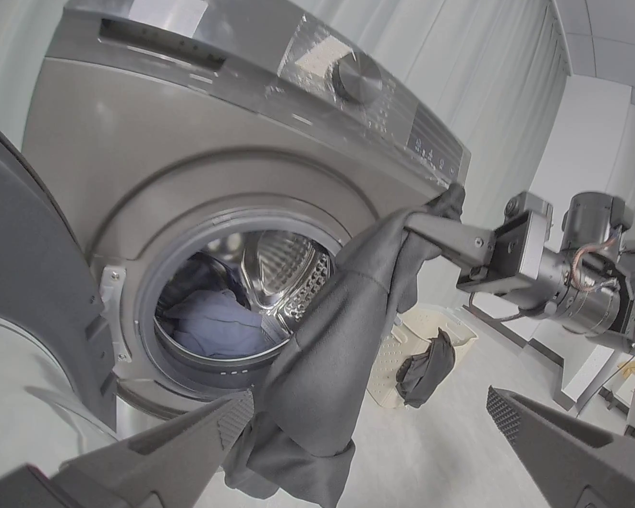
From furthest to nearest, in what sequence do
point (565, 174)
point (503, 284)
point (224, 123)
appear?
point (565, 174)
point (224, 123)
point (503, 284)

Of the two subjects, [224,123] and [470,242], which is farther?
[224,123]

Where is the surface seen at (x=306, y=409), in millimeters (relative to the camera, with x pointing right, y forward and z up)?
(-11, 156, -108)

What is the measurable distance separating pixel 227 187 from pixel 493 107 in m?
1.635

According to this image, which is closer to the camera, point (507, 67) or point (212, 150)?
point (212, 150)

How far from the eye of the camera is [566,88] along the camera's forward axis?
145.5 cm

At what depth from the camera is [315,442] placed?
153 millimetres

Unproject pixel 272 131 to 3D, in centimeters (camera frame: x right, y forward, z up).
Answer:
(-4.8, 24.0, 12.3)

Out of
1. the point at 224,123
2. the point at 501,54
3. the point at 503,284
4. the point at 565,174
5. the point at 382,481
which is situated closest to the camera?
the point at 503,284

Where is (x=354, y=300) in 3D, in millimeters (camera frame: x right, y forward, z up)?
(24, 166, -32)

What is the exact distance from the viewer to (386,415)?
0.781 metres

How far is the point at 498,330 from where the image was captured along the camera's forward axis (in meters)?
1.961

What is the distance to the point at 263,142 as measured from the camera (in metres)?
0.242

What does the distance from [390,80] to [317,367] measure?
328mm

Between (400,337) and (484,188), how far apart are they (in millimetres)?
1320

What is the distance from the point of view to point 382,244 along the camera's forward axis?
6.85 inches

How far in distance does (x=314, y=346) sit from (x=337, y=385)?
0.104ft

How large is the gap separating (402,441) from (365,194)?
0.824m

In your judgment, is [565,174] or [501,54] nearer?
[501,54]

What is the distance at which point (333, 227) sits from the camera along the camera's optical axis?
34.1 cm

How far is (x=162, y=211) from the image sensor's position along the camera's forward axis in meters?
0.235

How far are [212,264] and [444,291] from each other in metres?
1.850

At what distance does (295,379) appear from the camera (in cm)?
16.0
